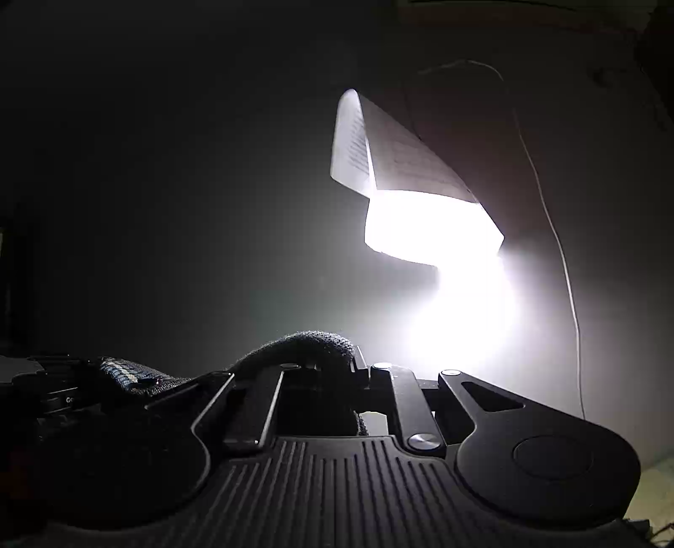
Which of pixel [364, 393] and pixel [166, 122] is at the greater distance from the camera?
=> It's pixel [166, 122].
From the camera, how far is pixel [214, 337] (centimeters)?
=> The camera is 84.4cm from pixel [214, 337].
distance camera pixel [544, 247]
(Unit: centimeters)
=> Approximately 62.8cm.
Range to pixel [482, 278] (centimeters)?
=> Somewhere near 66.7cm.
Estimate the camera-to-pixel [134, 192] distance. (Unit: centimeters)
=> 96.2cm.
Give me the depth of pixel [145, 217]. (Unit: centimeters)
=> The camera is 94.1cm from pixel [145, 217].
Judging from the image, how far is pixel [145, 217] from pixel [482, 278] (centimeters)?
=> About 106.5cm, straight-line.
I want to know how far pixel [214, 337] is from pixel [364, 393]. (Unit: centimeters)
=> That's roughly 84.2cm.
